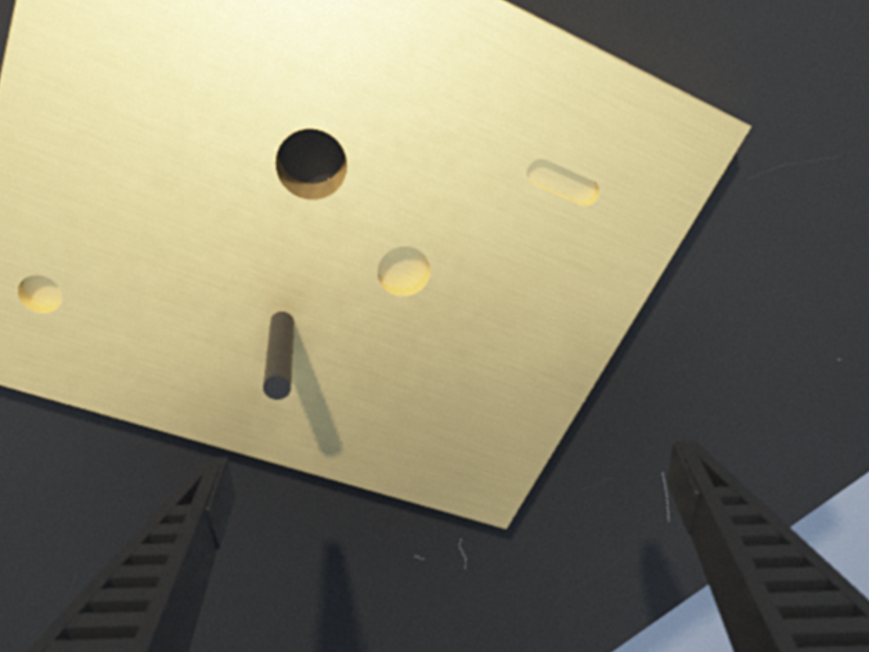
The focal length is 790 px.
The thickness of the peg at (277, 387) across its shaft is 0.7 cm.
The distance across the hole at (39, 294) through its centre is 1.2 cm.
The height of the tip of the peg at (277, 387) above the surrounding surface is 3.9 cm.
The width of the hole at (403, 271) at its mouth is 1.6 cm.
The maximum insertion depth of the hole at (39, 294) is 0.5 cm.
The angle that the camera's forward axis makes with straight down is 27°.
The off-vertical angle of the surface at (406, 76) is 90°.
